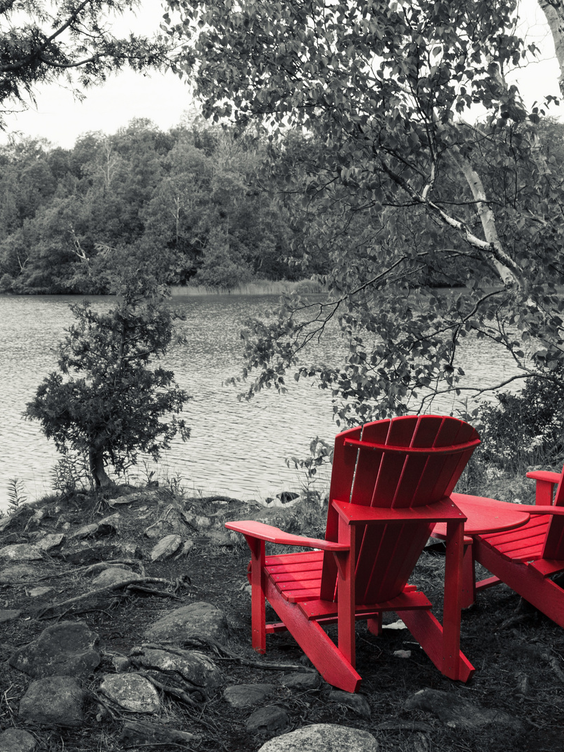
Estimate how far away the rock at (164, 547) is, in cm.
496.1
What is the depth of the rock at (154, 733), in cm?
256.4
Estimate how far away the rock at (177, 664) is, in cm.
303.3
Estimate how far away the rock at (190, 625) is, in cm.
350.2
